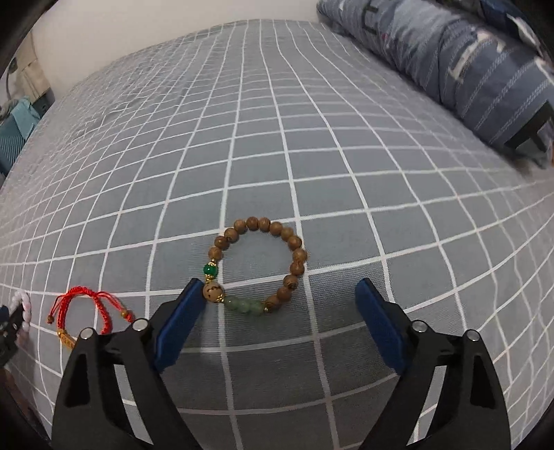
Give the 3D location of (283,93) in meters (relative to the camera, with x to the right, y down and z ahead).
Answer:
(0.000, -0.189, 0.265)

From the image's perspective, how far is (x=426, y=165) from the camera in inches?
6.72

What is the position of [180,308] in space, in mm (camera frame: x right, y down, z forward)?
(-45, 36, 80)

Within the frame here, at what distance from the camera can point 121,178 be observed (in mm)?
172

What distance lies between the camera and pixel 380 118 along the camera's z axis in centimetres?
22.4

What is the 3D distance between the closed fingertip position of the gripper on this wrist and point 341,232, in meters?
0.05

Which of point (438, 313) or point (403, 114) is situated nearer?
point (438, 313)

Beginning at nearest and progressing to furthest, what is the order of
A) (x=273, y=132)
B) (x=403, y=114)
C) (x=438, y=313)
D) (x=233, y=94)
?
(x=438, y=313) → (x=273, y=132) → (x=403, y=114) → (x=233, y=94)

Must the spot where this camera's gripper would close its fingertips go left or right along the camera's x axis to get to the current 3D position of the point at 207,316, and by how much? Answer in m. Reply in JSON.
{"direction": "left", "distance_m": 0.043}

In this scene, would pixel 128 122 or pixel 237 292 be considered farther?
pixel 128 122

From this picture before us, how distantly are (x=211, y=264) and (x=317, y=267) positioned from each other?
61mm

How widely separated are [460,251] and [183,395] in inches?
7.96

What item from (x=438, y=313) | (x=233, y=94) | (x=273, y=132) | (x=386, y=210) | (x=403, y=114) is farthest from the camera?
(x=233, y=94)

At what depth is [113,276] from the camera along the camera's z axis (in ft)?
0.37

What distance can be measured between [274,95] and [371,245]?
9.90 inches

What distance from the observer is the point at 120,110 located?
0.29 meters

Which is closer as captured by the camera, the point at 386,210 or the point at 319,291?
the point at 319,291

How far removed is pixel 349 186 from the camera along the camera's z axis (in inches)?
6.07

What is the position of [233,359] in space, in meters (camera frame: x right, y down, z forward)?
(-0.026, 0.069, 0.093)

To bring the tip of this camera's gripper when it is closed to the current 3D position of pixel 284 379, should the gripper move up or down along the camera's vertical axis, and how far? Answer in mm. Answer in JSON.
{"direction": "down", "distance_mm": 41}

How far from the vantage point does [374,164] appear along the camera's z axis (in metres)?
0.17

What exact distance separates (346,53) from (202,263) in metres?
0.63

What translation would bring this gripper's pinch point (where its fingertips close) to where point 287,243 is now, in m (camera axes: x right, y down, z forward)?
(0.002, -0.026, -0.002)

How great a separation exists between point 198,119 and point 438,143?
0.30 metres

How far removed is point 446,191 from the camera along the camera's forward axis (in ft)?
0.49

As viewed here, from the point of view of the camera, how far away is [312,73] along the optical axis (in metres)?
0.32

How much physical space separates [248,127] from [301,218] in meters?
0.13
